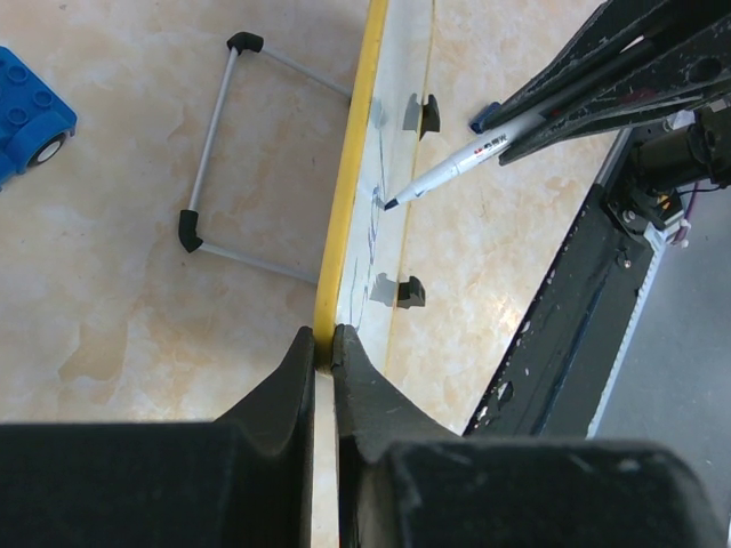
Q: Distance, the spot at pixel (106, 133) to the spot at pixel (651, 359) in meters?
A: 0.564
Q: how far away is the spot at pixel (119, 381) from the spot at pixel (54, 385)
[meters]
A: 0.032
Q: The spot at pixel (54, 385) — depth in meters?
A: 0.242
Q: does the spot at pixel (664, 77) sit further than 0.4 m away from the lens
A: No
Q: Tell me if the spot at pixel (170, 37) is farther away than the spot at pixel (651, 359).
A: No
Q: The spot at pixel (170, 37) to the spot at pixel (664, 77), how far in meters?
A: 0.275
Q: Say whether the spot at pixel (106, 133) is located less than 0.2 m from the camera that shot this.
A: No
